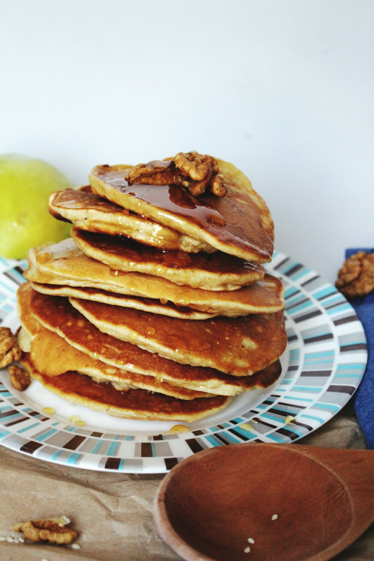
Query: How far should the jaws open to grab the stack of pancakes?
A) 0.055 meters
B) 0.118 meters
Result: B)
Query: What is the length of the walnut on brown paper at pixel (48, 530) at its widest or tallest, whichever is longer?
A) 0.024 meters
B) 0.097 meters
C) 0.048 meters
D) 0.195 meters
Result: A)
Query: How far away does the stack of pancakes sit from the point where this was shot?
A) 0.228 meters
B) 0.110 meters
C) 0.329 meters
D) 0.159 meters
Result: C)
Query: Longest visible extent of the walnut on top of pancake at pixel (182, 173)?
A) 0.076 meters
B) 0.042 meters
C) 0.136 meters
Result: B)
Query: How far is the walnut on top of pancake at pixel (182, 173) away from the walnut on brown paper at pixel (48, 530)?
A) 0.163 meters
B) 0.090 meters
Result: A)
Query: Which is farther from the spot the photo was taken from, the walnut on top of pancake at pixel (182, 173) or the walnut on brown paper at pixel (48, 530)?
A) the walnut on top of pancake
B) the walnut on brown paper
Result: A)
